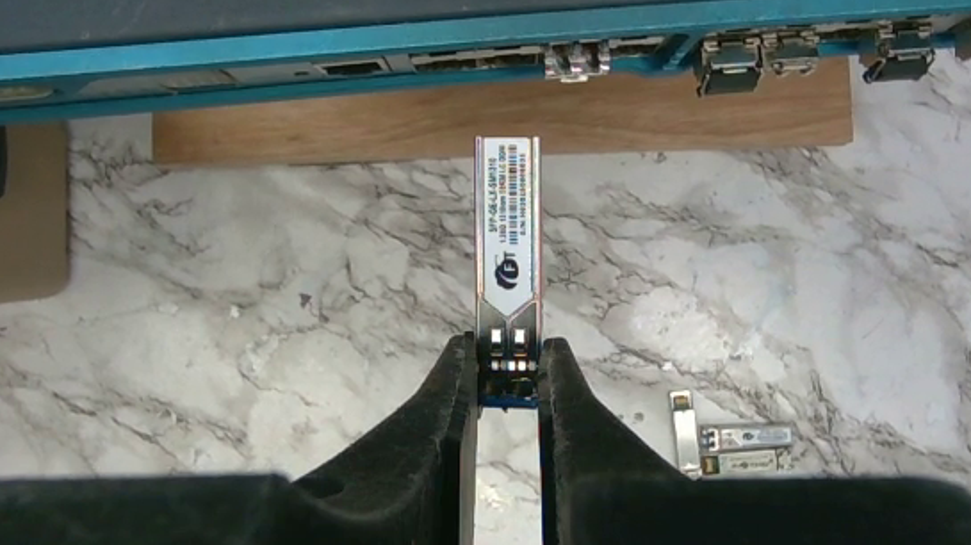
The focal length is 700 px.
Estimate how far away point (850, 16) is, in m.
0.145
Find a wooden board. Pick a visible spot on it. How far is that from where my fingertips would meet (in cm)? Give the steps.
Where the fingertips would meet: at (519, 349), depth ≈ 14.9 cm
Wooden board: at (619, 111), depth ≈ 43.8 cm
Forward = object depth − fingertip depth = 43.8 − 14.9 = 28.9 cm
Right of the fingertips ≈ 5.1 cm
Down from the fingertips ≈ -11.1 cm
Distance = √(forward² + right² + down²) = √(28.9² + 5.1² + (-11.1)²) = 31.4 cm
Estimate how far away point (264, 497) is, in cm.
3.8
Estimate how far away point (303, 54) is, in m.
0.136
